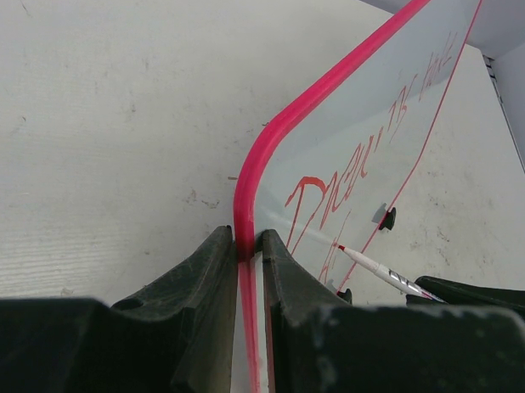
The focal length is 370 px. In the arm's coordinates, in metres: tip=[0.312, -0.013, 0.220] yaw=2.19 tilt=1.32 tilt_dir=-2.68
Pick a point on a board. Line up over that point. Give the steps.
Board: pixel (330, 161)
Spot straight below the gripper: (247, 235)
Error right in the picture ≈ 0.041 m
Error up in the picture ≈ 0.042 m
Picture right, in the arm's axes = (cos(yaw), sin(yaw)) = (cos(2.19), sin(2.19)) = (-0.580, 0.814)
Picture up, in the arm's axes = (-sin(yaw), cos(yaw)) = (-0.814, -0.580)
Move = error right × picture right + error up × picture up = 0.041 × (-0.580, 0.814) + 0.042 × (-0.814, -0.580) = (-0.058, 0.009) m
New position = tip + move = (0.312, -0.013) + (-0.058, 0.009) = (0.254, -0.004) m
Length of the move = √((-0.058)² + 0.009²) = 0.059 m
Already lined up (within 0.02 m)? 0.059 ≥ 0.02, so no
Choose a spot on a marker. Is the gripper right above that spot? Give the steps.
Marker: pixel (393, 278)
Spot straight below the gripper: (247, 235)
Error right in the picture ≈ 0.166 m
Error up in the picture ≈ 0.007 m, ignoring height (the point only appears below the landing spot because of the viewpoint)
Picture right, in the arm's axes = (cos(yaw), sin(yaw)) = (cos(2.19), sin(2.19)) = (-0.580, 0.814)
Picture up, in the arm's axes = (-sin(yaw), cos(yaw)) = (-0.814, -0.580)
Move = error right × picture right + error up × picture up = 0.166 × (-0.580, 0.814) + 0.007 × (-0.814, -0.580) = (-0.102, 0.131) m
New position = tip + move = (0.312, -0.013) + (-0.102, 0.131) = (0.210, 0.118) m
Length of the move = √((-0.102)² + 0.131²) = 0.166 m
Lined up (within 0.02 m)? 0.166 ≥ 0.02, so no
